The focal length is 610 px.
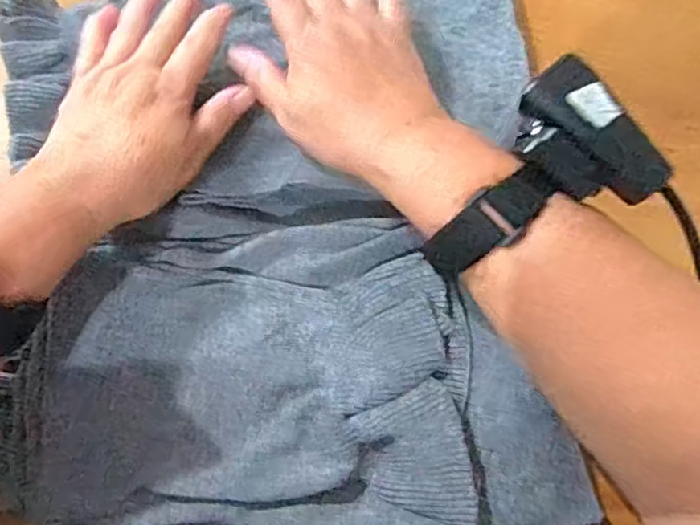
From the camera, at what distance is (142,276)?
1.032ft

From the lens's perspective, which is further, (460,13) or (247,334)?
(460,13)

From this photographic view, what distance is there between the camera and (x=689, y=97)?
423mm

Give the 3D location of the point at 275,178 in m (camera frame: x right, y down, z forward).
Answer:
(-0.044, -0.047, 0.340)

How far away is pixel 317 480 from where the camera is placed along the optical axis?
0.296 metres

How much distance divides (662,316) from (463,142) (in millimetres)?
108

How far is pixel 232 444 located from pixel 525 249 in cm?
16.8

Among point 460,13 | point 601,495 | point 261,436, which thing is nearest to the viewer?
point 261,436

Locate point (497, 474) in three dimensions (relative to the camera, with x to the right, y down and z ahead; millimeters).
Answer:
(70, 104, 312)

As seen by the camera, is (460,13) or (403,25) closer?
(403,25)

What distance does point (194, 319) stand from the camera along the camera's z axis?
31.7 cm

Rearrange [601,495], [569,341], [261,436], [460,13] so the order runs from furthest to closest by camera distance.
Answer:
[460,13]
[601,495]
[261,436]
[569,341]

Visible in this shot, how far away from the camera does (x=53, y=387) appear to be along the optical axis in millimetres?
297

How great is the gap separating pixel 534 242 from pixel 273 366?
139 mm

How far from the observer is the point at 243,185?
341 millimetres

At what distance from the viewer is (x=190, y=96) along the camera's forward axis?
1.027ft

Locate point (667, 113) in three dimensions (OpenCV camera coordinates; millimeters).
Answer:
(195, -94, 418)

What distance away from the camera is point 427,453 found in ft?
0.990

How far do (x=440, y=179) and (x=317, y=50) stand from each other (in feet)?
0.331

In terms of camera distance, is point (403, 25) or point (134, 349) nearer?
point (134, 349)

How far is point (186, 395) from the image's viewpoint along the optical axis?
1.010 ft

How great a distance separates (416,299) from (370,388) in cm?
5.1

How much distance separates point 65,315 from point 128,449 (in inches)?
3.03
